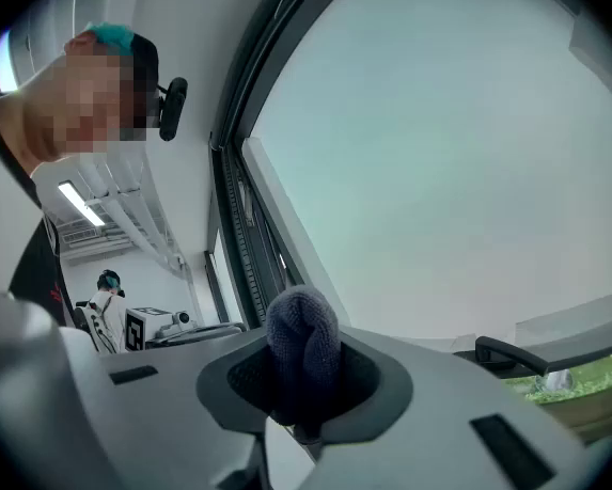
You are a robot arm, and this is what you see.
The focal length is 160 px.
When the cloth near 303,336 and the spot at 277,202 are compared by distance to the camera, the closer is the cloth near 303,336.
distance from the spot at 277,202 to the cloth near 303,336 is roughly 433mm
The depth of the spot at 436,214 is 195mm.
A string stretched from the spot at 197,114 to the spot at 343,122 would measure 525mm.
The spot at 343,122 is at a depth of 251mm.
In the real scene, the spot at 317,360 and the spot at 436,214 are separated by 245mm, point to point.
